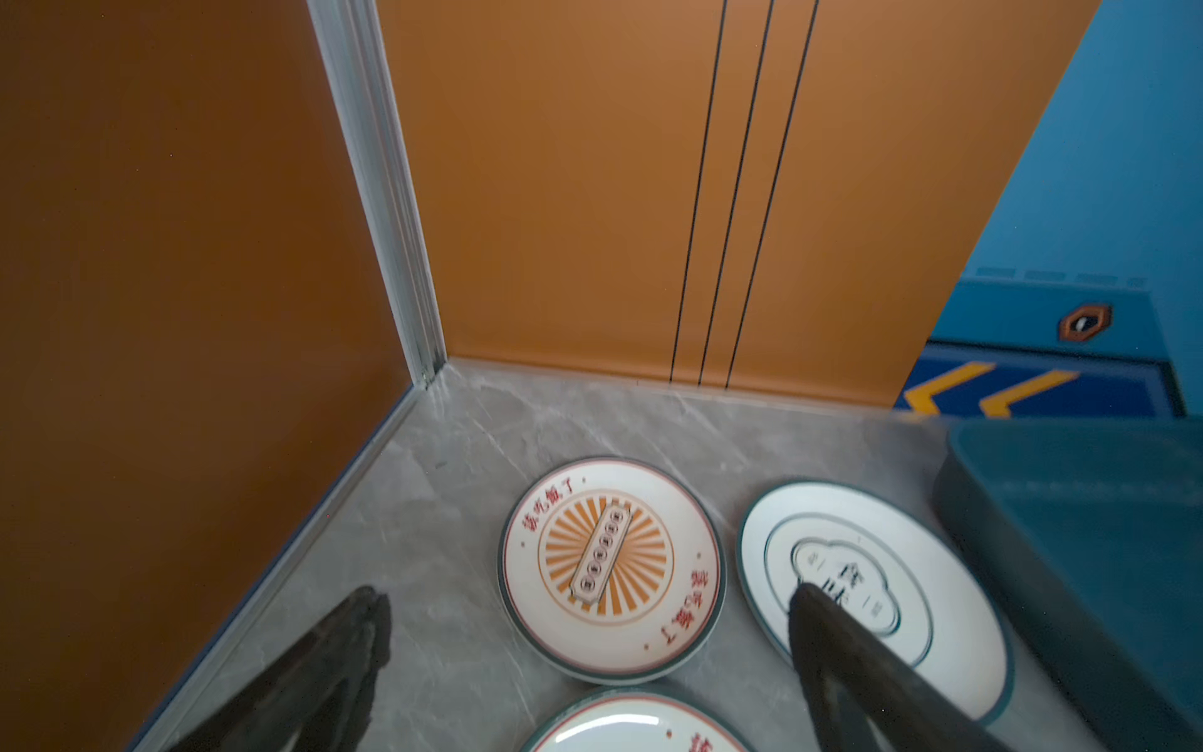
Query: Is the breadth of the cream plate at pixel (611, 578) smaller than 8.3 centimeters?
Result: No
